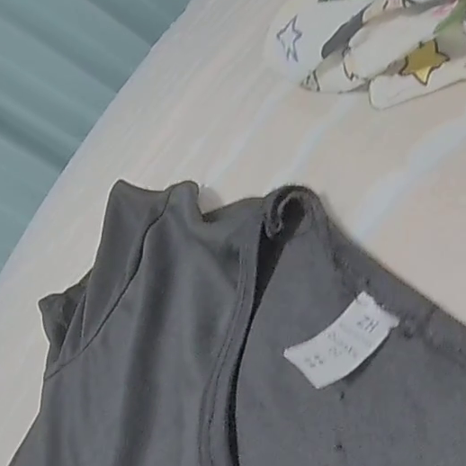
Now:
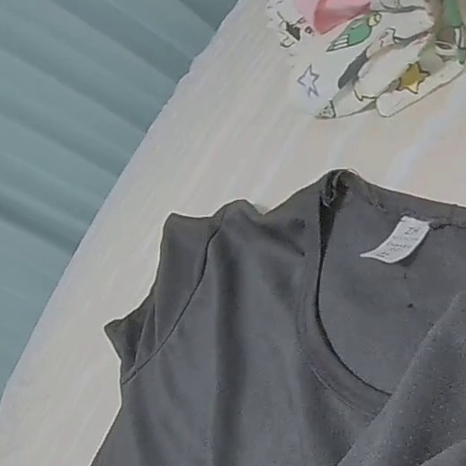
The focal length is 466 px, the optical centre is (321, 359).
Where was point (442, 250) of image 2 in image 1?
[401, 375]
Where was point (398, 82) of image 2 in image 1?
[402, 63]
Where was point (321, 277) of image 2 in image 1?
[246, 344]
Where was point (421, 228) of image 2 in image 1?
[381, 324]
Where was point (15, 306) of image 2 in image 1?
[1, 219]
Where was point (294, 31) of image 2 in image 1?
out of view
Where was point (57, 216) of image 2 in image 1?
[50, 130]
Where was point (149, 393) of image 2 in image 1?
[66, 402]
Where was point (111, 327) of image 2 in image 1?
[46, 302]
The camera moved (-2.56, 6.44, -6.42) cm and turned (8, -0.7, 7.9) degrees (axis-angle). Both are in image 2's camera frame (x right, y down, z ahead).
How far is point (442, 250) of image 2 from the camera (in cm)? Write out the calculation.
In image 1: (401, 375)
Lens distortion: small
Without the rotation = (401, 375) rotated by (-8, 0.7, -7.9) degrees = (414, 429)
Parallax in y = 429 − 250 = 179 px
Pixels from centre = 429 − 359 = 70 px
Depth = (focal length × move down − pixels from centre × move ahead) ÷ parallax = (466 × 6.44 − 70 × (-6.42)) ÷ 179 = (3001.04 − (-449.4)) ÷ 179 = 3450.44 ÷ 179 = 19.3 cm
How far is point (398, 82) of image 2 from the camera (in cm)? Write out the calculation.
In image 1: (402, 63)
Lens distortion: too large to triangulate
Depth by eye ≈ 25.1 cm
